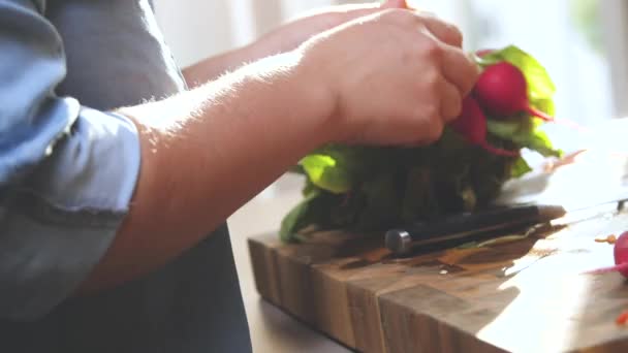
[INFO] sensor-to-knife at (469, 225) distance (centimetres): 90.1
